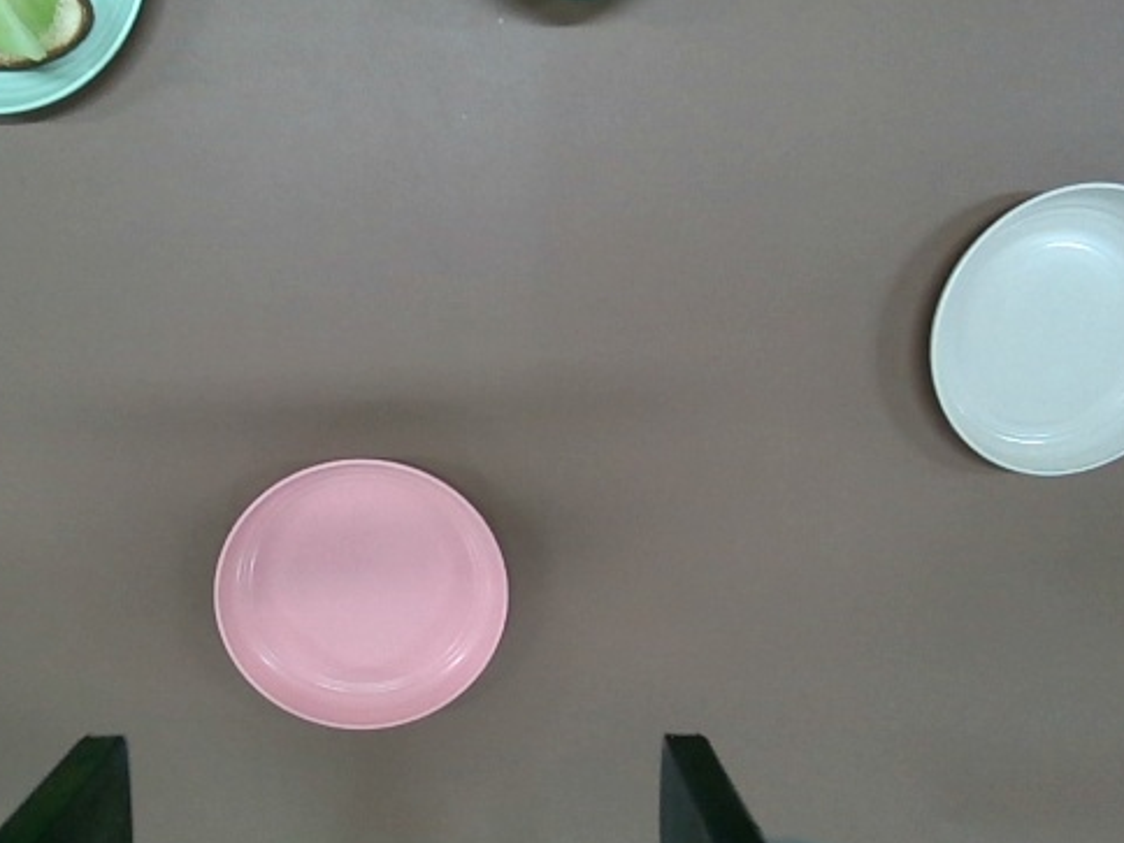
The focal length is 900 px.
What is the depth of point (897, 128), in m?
0.578
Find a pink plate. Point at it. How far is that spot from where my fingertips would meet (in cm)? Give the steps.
Where the fingertips would meet: pixel (399, 754), depth ~ 16.4 cm
Pink plate: pixel (363, 600), depth ~ 63.4 cm
Ahead = object depth - fingertip depth = 63.4 - 16.4 = 47.0 cm
Right of the fingertips ~ -5.5 cm
Down from the fingertips ~ 6.9 cm
Distance = sqrt(ahead**2 + right**2 + down**2) = sqrt(47.0**2 + (-5.5)**2 + 6.9**2) = 47.8 cm
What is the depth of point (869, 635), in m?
0.667
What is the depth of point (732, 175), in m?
0.580
